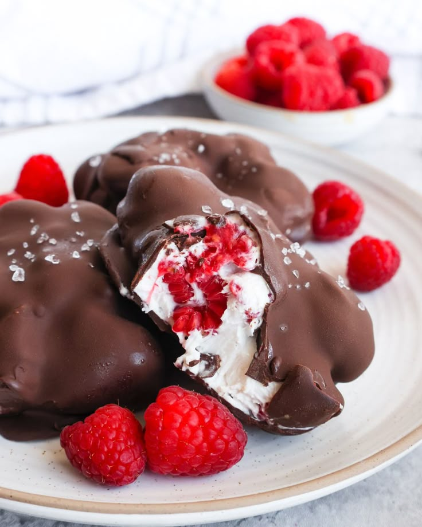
What is the longest measurement of the bitten chocolate dessert at 238,299 in millimetres?
75 millimeters.

the fresh raspberry at 191,434, width
Measure in millimetres.
20 millimeters.

The fresh raspberry at 191,434 or the white ceramic bowl at 293,118: which one is nearer the camera?
The fresh raspberry.

How far do you reckon the white ceramic bowl at 293,118 is from the fresh raspberry at 191,434 in millimetres?
203 millimeters.

